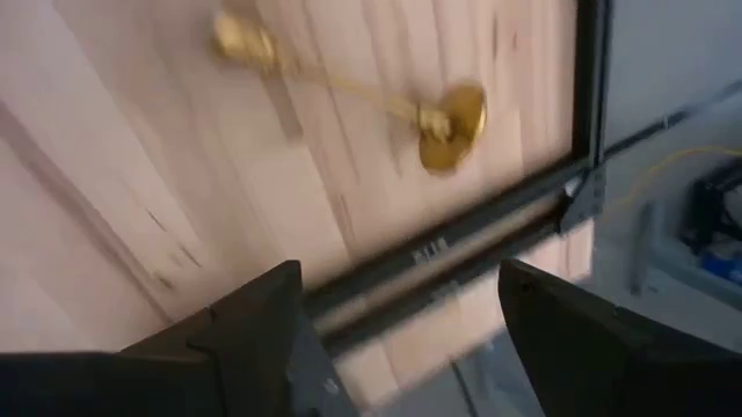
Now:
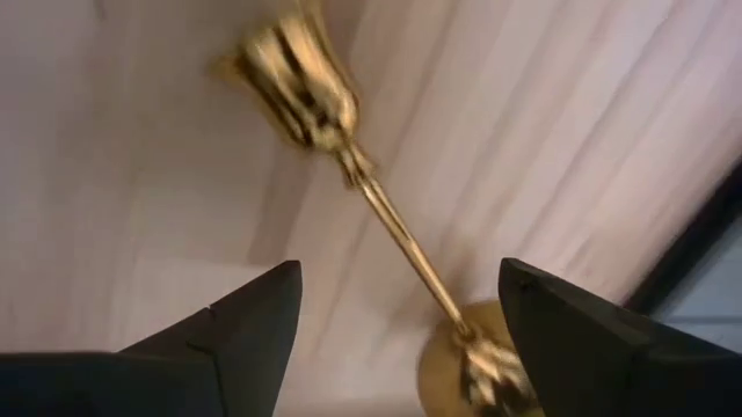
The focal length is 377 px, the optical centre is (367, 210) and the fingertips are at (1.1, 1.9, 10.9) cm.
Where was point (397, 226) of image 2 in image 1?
[353, 89]
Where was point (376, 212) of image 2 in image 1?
[335, 90]
